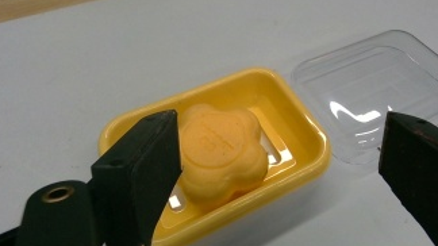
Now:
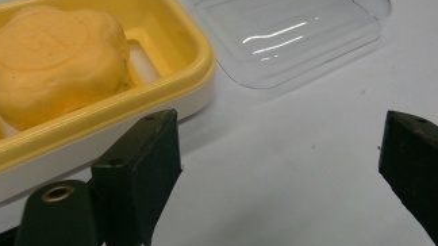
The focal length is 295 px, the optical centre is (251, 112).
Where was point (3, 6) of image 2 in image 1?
[170, 100]
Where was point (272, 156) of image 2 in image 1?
[372, 228]
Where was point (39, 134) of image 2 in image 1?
[220, 216]
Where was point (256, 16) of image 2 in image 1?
[345, 92]
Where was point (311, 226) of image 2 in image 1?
out of view
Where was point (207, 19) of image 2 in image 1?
[305, 94]
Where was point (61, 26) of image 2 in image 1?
[224, 127]
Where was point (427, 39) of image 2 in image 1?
out of view
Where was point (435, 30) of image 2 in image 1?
out of view
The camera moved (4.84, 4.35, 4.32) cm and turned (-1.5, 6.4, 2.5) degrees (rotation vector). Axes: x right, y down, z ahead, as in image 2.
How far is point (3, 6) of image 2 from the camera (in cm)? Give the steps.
Same point in image 1: (170, 100)
Lens distortion: small
Without the rotation = (170, 100) rotated by (1.5, -6.4, -2.5) degrees = (133, 96)
Parallax in x = 133 - 3 = 130 px
Pixels from centre = 133 - 251 = -118 px
Depth = (focal length × move right - pixels from centre × move ahead) / parallax = (295 × 4.84 - (-118) × 4.32) / 130 = (1427.8 - (-509.76)) / 130 = 1937.56 / 130 = 14.9 cm
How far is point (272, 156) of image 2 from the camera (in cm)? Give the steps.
Same point in image 1: (372, 228)
Lens distortion: small
Without the rotation = (372, 228) rotated by (1.5, -6.4, -2.5) degrees = (339, 210)
Parallax in x = 339 - 272 = 67 px
Pixels from centre = 339 - 251 = 88 px
Depth = (focal length × move right - pixels from centre × move ahead) / parallax = (295 × 4.84 - 88 × 4.32) / 67 = (1427.8 - 380.16) / 67 = 1047.64 / 67 = 15.6 cm
